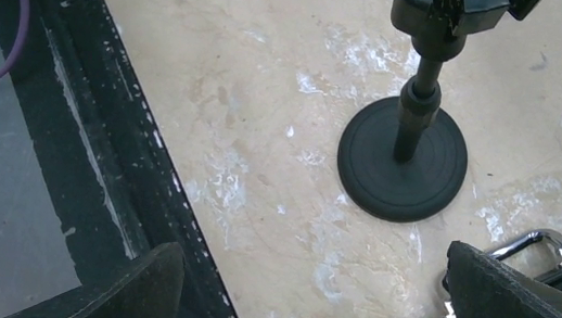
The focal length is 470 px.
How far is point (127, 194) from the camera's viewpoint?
43.2 centimetres

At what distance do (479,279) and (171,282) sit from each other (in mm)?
88

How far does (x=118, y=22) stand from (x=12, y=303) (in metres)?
0.279

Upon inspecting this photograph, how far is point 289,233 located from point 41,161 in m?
0.239

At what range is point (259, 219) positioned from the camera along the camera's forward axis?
0.411m

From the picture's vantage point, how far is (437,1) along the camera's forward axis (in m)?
0.151

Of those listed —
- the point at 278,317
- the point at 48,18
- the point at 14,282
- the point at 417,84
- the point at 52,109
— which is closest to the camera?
the point at 417,84

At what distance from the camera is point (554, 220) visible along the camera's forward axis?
37.1cm

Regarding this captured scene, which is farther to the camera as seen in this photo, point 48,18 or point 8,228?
point 48,18

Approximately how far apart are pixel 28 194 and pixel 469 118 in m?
0.401

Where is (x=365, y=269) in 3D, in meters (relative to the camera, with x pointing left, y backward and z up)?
(-0.071, -0.385, -0.093)

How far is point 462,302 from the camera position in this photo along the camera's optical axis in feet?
0.415

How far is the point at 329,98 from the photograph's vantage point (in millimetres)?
431

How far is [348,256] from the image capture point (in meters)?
0.390

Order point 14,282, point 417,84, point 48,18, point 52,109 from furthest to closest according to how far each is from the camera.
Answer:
point 48,18 → point 52,109 → point 14,282 → point 417,84

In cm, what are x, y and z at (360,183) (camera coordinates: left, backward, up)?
(-6.8, -39.5, -2.1)

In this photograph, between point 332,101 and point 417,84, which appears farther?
point 332,101

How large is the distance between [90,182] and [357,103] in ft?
0.823

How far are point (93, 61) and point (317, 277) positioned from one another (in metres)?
0.297

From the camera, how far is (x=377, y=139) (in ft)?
1.316

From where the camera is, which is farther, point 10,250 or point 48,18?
point 48,18

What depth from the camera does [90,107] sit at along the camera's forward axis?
461mm

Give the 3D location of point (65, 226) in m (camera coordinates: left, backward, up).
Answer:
(0.191, -0.430, -0.061)
